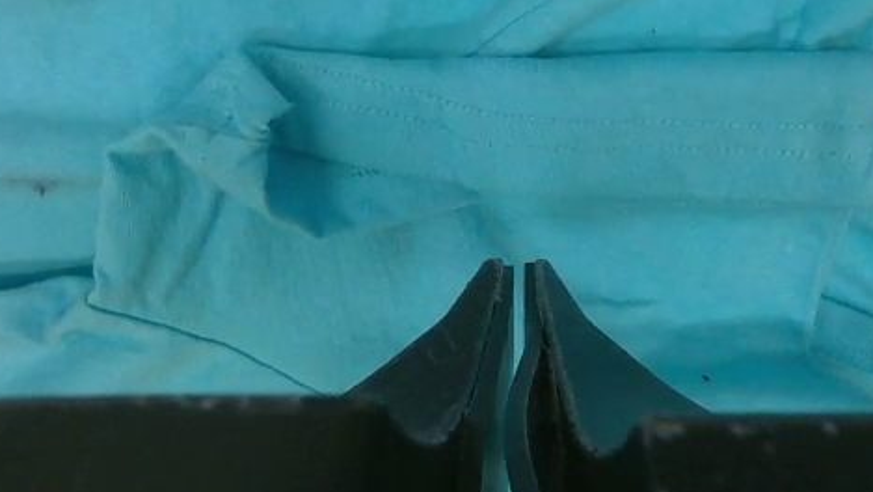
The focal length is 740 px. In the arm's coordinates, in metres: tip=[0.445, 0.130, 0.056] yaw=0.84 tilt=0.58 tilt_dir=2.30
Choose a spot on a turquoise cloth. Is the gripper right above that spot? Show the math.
Turquoise cloth: at (298, 28)
Spot straight below the gripper: (507, 219)
Error right in the picture: about -0.047 m
Error up in the picture: about 0.046 m
Picture right, in the arm's axes = (cos(yaw), sin(yaw)) = (cos(0.84), sin(0.84)) = (0.667, 0.745)
Picture up, in the arm's axes = (-sin(yaw), cos(yaw)) = (-0.745, 0.667)
Move = error right * picture right + error up * picture up = -0.047 * (0.667, 0.745) + 0.046 * (-0.745, 0.667) = (-0.066, -0.004) m
Target = tip + move = (0.445, 0.130) + (-0.066, -0.004) = (0.379, 0.126) m
Distance to move = sqrt((-0.066)^2 + (-0.004)^2) = 0.066 m
Lined up (within 0.02 m)? 0.066 >= 0.02, so no
